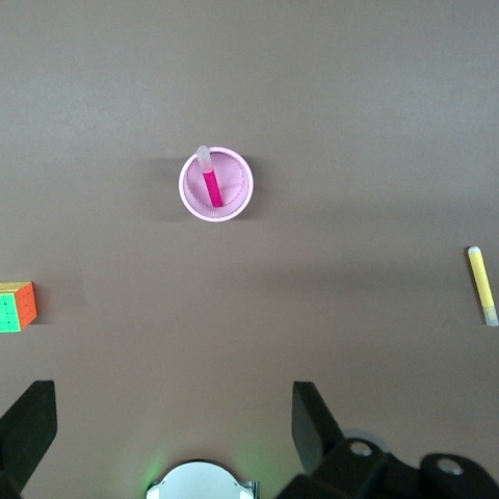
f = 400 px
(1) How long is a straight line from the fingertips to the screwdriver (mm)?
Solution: No screwdriver in this image
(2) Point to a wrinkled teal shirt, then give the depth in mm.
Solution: Not visible
(3) Move the jaws to point at the pink cup seen at (235, 189): how far each way (mm)? Positive means right and up.
Solution: (+61, +117)
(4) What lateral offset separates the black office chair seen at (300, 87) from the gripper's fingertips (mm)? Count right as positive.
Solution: No black office chair in this image
